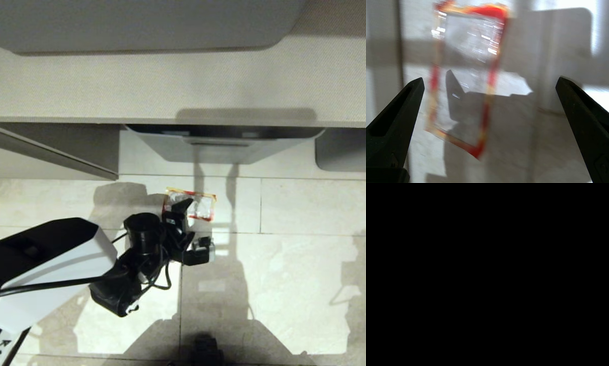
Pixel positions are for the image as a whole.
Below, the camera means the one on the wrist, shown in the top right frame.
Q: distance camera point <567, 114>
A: 11.1 centimeters
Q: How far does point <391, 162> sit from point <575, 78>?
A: 11.9 centimeters
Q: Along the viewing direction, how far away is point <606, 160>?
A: 8.2 centimeters
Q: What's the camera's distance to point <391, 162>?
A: 7.7 centimeters
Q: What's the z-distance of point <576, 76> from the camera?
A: 12.2 centimeters
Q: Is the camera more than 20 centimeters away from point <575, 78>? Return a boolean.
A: false
